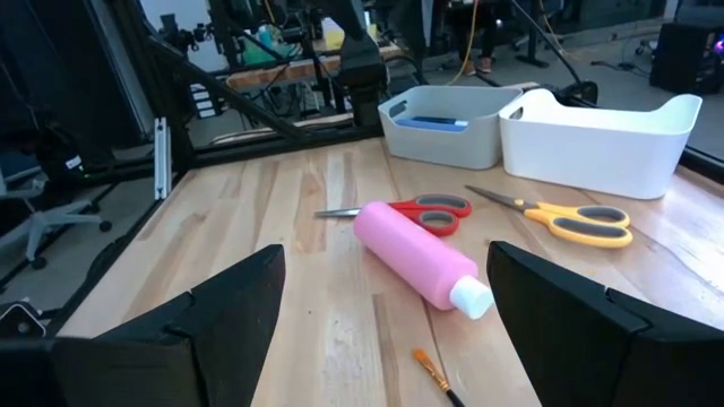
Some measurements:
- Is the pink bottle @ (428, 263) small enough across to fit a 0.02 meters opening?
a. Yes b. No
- b.
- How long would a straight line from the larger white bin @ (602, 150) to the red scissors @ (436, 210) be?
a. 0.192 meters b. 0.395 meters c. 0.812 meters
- a.
